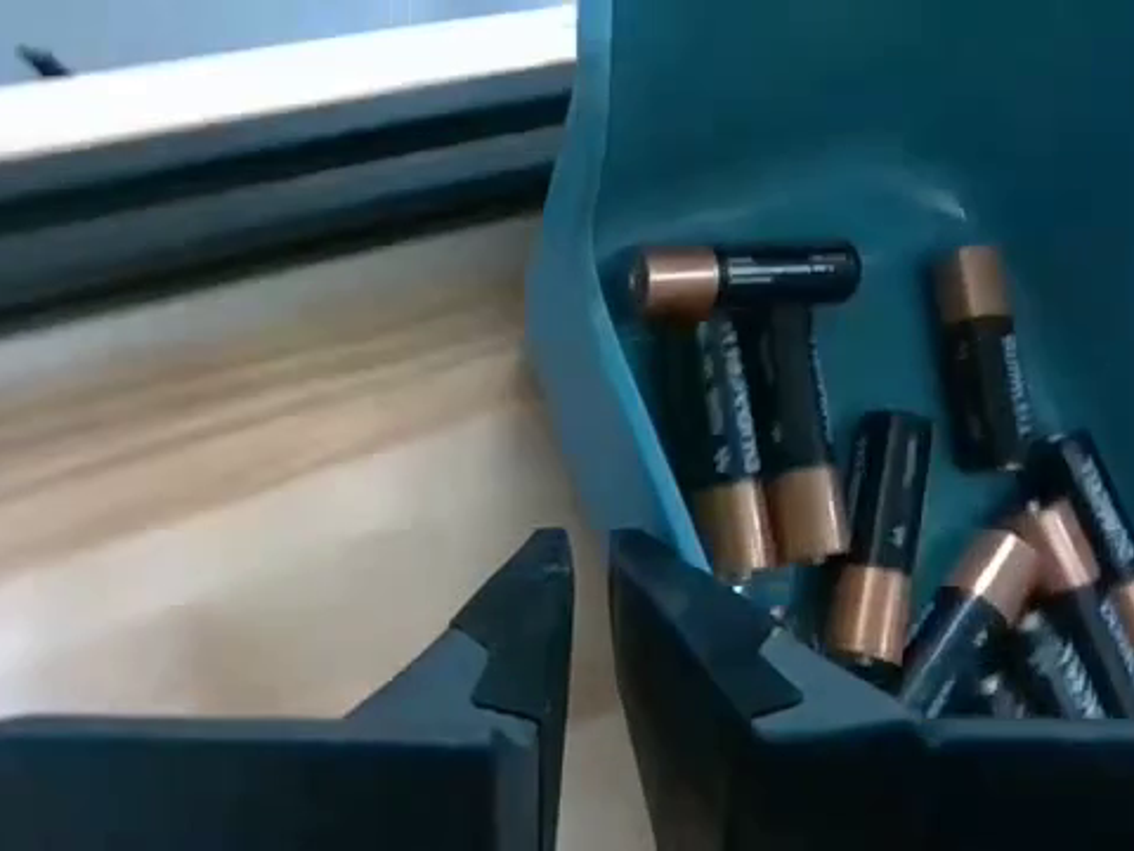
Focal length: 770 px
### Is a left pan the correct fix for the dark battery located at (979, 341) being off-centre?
no

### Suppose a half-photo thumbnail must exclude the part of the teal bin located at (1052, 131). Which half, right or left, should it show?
left

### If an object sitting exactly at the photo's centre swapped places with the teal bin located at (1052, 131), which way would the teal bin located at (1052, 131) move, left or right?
left

